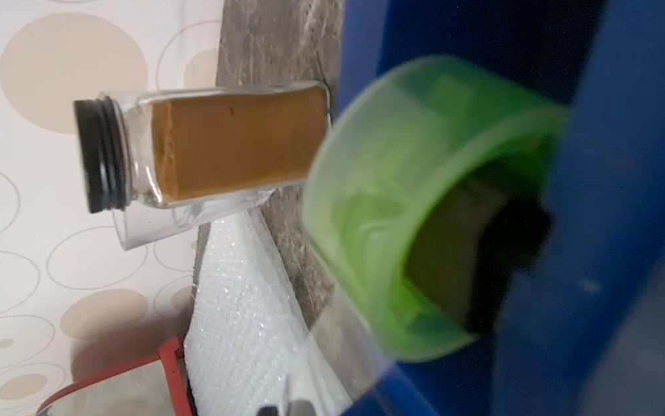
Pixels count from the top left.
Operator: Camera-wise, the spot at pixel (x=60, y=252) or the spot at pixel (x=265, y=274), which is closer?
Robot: the spot at pixel (x=265, y=274)
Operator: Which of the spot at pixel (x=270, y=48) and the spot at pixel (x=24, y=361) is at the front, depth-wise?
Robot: the spot at pixel (x=270, y=48)
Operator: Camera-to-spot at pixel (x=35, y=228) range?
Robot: 40.2 cm
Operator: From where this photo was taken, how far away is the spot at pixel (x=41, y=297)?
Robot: 47.3 cm
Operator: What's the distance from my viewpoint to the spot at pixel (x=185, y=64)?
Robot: 35.7 cm
